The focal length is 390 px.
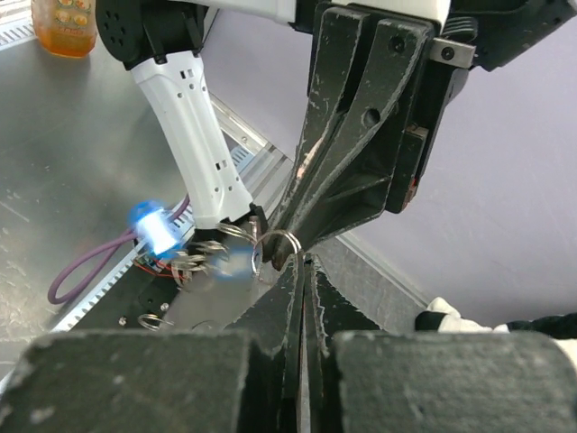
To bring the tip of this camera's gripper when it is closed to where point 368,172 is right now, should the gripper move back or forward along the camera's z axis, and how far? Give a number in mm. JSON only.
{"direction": "forward", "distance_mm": 54}

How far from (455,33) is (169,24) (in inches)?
11.95

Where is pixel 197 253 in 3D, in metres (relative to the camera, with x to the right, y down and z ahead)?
(-0.110, 0.046, 0.483)

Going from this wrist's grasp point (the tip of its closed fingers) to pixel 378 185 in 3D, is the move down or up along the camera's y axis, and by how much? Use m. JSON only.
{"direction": "up", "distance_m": 0.034}

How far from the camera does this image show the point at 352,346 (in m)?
0.03

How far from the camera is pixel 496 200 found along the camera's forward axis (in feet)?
2.15

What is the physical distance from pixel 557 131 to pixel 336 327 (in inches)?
24.49

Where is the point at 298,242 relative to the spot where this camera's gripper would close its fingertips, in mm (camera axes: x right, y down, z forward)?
(-2, -6, 26)

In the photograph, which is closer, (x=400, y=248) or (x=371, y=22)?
(x=371, y=22)

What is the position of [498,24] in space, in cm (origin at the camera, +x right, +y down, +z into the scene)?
(11.6, -10.6, 20.8)

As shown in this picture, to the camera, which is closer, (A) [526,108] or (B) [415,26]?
(B) [415,26]

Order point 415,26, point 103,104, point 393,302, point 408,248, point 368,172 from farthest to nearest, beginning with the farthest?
point 408,248 → point 393,302 → point 103,104 → point 368,172 → point 415,26

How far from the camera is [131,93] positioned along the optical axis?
2.195ft

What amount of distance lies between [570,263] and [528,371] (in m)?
0.81

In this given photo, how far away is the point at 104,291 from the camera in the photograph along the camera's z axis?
497 millimetres

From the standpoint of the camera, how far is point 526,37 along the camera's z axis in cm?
21.1

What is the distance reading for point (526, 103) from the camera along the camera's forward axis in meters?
0.54

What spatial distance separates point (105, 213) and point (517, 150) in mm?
617

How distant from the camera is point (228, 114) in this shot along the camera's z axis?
0.76 meters

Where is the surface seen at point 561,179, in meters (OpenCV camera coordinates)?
(0.429, -0.059, 0.586)

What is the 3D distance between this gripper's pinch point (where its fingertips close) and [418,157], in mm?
95

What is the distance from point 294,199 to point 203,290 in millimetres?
414

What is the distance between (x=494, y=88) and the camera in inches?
21.55

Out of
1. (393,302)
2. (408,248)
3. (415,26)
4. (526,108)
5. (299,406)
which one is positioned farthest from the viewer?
(408,248)

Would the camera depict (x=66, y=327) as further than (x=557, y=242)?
No

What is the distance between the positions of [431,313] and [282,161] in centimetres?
41.2

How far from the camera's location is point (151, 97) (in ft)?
1.35
